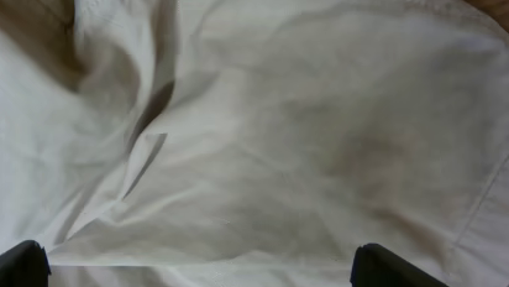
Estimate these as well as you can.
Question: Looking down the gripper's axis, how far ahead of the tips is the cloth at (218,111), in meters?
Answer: About 0.092 m.

